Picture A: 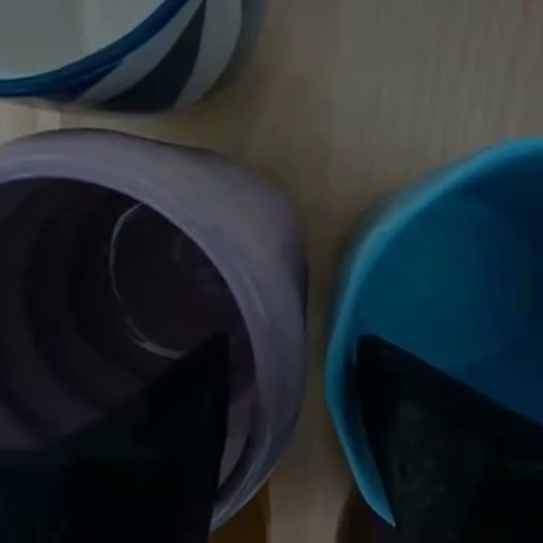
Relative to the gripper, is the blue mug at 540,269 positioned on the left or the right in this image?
Right

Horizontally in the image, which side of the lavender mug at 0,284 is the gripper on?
Right

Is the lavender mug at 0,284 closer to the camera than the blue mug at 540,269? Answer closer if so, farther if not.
Closer

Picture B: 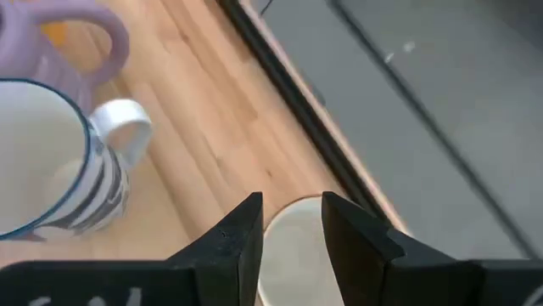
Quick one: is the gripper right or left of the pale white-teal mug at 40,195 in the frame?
Right

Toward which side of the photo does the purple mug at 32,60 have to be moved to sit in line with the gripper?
Right

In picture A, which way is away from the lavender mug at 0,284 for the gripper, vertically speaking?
Down

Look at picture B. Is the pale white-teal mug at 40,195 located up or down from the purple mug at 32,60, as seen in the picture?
Down

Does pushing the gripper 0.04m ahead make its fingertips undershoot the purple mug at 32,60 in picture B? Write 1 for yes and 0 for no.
1

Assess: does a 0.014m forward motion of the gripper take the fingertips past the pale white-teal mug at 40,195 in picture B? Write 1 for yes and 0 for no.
0

